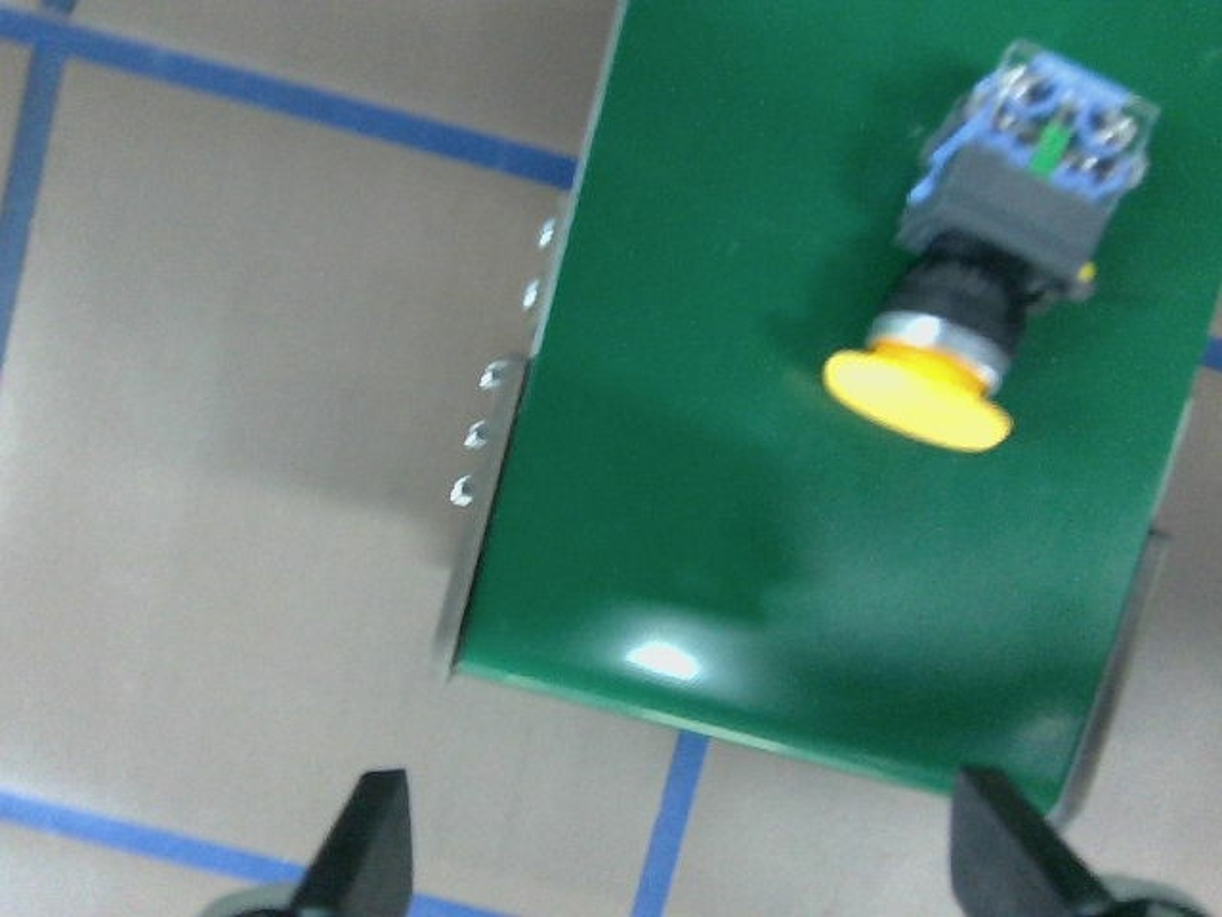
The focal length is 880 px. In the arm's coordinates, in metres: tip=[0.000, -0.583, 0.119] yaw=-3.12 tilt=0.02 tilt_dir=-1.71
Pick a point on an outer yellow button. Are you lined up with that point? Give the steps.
Outer yellow button: pixel (919, 392)
Spot straight below the gripper: (665, 673)
Offset right in the picture ≈ 0.059 m
Offset up in the picture ≈ 0.070 m
Picture right, in the arm's axes = (cos(yaw), sin(yaw)) = (cos(-3.12), sin(-3.12)) = (-1.000, -0.022)
Picture up, in the arm's axes = (-sin(yaw), cos(yaw)) = (0.022, -1.000)
Move = offset right · picture right + offset up · picture up = 0.059 · (-1.000, -0.022) + 0.070 · (0.022, -1.000) = (-0.057, -0.071) m
Target = tip + move = (0.000, -0.583) + (-0.057, -0.071) = (-0.057, -0.654) m
Distance to move = √((-0.057)² + (-0.071)²) = 0.091 m
Lined up (within 0.02 m)? 0.091 ≥ 0.02, so no
